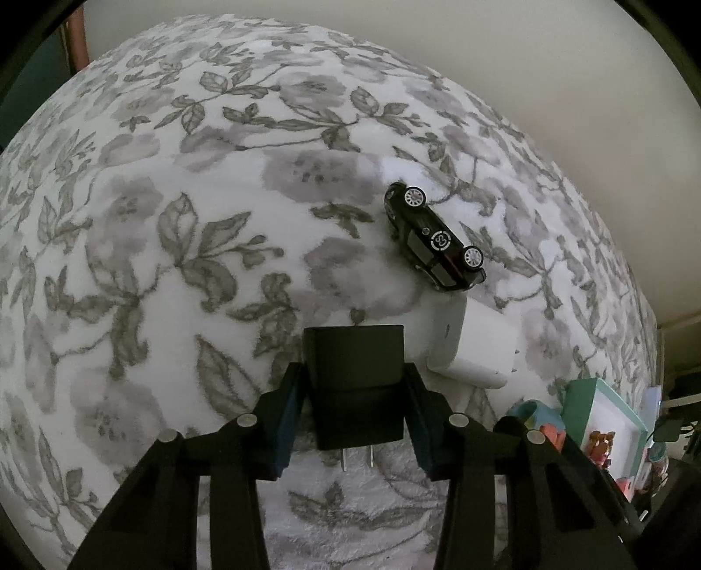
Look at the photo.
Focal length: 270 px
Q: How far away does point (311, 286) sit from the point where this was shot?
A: about 5.4 inches
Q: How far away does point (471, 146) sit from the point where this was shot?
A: about 8.2 inches
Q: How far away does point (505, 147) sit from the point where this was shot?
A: about 9.0 inches
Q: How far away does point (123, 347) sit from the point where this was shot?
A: about 4.0 inches
